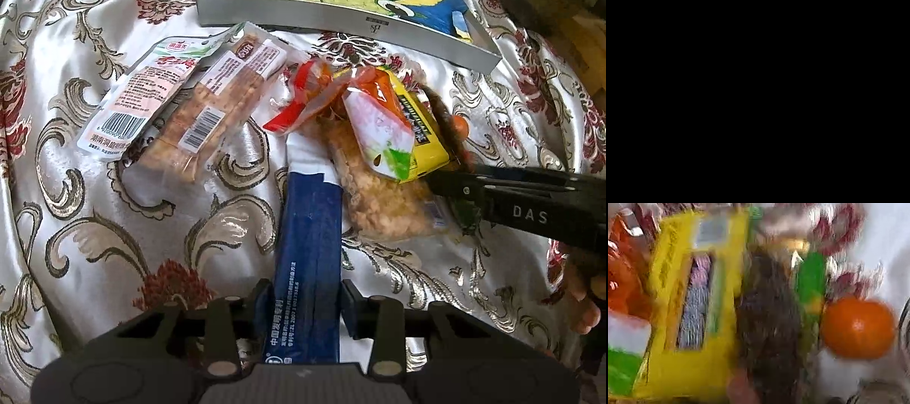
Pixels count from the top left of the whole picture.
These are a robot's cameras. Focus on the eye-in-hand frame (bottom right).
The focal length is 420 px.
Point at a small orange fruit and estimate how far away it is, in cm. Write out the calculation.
Location: (857, 328)
Endpoints: (821, 322), (896, 336)
Size in the image = √((896 - 821)² + (336 - 322)²) = 76 px
True size ≈ 3.3 cm
Distance from the camera = focal length · true size / size in the image = 420 · 3.3 / 76 = 18.2 cm
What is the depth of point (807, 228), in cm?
22.5
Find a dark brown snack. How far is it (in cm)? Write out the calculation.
Location: (769, 335)
Endpoints: (737, 340), (803, 339)
Size in the image = √((803 - 737)² + (340 - 339)²) = 66 px
True size ≈ 2.7 cm
Distance from the camera = focal length · true size / size in the image = 420 · 2.7 / 66 = 17.2 cm
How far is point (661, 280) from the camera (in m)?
0.190
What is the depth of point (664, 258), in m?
0.198
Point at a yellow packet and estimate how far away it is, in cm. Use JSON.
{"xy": [692, 306], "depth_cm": 17.9}
